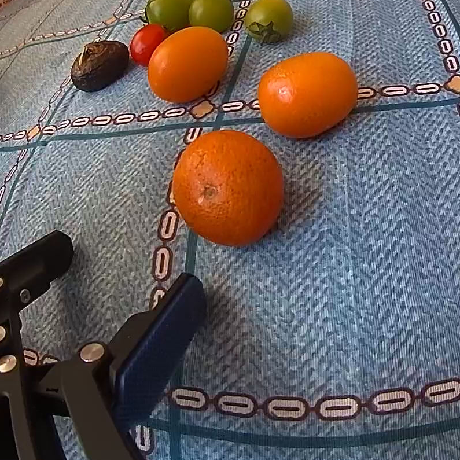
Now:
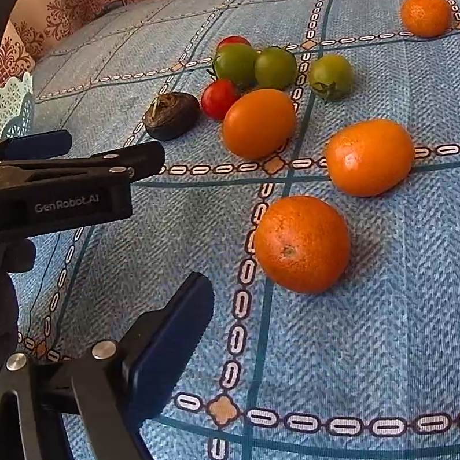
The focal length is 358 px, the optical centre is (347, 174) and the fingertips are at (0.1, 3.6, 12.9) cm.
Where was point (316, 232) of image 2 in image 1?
[242, 169]
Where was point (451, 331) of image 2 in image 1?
[405, 289]
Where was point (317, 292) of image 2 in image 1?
[245, 245]
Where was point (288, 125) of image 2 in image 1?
[219, 66]
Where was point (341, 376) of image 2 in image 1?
[277, 346]
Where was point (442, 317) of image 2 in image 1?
[394, 273]
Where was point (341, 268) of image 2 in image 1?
[273, 216]
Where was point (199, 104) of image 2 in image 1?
[129, 52]
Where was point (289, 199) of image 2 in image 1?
[210, 133]
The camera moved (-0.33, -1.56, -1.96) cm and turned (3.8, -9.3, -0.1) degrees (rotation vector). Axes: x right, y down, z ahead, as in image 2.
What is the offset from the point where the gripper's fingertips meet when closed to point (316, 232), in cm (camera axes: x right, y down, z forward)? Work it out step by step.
In image 1: (242, 169)
Lens distortion: small
Corrected for the turn = (242, 169) rotated by (-3.8, 9.3, 0.1) degrees = (303, 192)
Shift in y = 192 − 232 = -40 px
Pixels from centre = 192 − 174 = 18 px
Depth = (focal length × move down − pixels from centre × move ahead) / shift = (358 × (-1.56) − 18 × (-1.96)) / (-40) = (-558.48 − (-35.28)) / (-40) = -523.2 / (-40) = 13.1 cm
Right of the camera = (x − centre x) × depth / focal length = (316 − 347) × 13.1 / 358 = -1.1 cm
Down from the camera = (y − centre y) × depth / focal length = (232 − 174) × 13.1 / 358 = 2.1 cm
From the fingertips = (right, down, depth) − fingertips = (-1.1, 2.1, 13.1) − (0.1, 3.6, 12.9) = (-1.2, -1.5, 0.2) cm
Would the fingertips close on that exact spot? maybe
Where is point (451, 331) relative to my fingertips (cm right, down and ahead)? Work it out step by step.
In image 1: (405, 289)
Lens distortion: too large to triangulate
Depth by eye ≈ 12.3 cm
Right of the camera ≈ 3.9 cm
Down from the camera ≈ 6.0 cm
From the fingertips = (right, down, depth) − fingertips = (3.9, 6.0, 12.3) − (0.1, 3.6, 12.9) = (3.8, 2.4, -0.6) cm
Would the fingertips close on that exact spot? no
